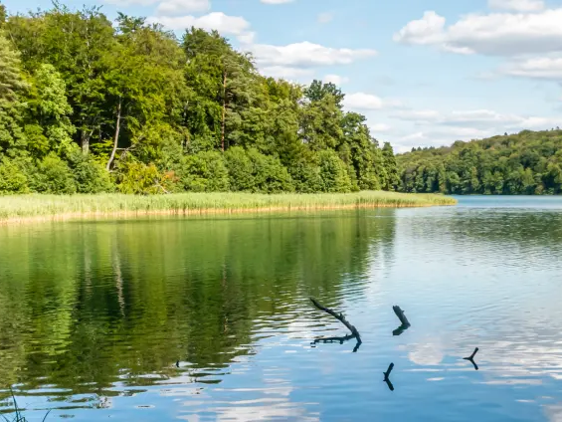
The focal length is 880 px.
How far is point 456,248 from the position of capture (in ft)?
100

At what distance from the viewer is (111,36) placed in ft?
249

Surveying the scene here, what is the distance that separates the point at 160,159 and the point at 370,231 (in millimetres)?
36160

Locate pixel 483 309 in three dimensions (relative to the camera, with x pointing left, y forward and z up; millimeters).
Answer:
(-3862, 16438, -1865)

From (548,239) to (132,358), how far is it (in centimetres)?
2615

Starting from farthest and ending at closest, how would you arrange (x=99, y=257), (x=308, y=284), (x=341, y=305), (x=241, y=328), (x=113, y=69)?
(x=113, y=69), (x=99, y=257), (x=308, y=284), (x=341, y=305), (x=241, y=328)

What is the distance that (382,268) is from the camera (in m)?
24.1

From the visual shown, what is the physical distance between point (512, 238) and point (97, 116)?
45.9 meters

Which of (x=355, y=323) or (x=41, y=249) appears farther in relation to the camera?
(x=41, y=249)

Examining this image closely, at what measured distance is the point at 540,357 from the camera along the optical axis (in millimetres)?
11960

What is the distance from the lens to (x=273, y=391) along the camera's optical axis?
1036cm

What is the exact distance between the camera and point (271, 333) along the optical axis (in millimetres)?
13993

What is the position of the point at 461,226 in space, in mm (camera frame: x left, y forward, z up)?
(-9388, 45105, -807)

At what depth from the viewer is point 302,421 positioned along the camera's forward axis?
9106 mm

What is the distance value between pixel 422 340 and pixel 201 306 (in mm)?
5138

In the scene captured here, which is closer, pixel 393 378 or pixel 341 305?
pixel 393 378

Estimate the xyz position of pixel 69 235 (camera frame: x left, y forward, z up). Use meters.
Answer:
(8.67, 36.65, -1.00)

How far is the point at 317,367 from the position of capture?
11555 millimetres

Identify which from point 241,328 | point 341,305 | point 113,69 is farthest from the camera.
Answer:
point 113,69

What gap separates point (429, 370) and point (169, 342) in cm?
410

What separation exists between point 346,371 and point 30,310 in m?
7.61

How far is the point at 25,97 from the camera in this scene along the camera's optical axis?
6543 centimetres
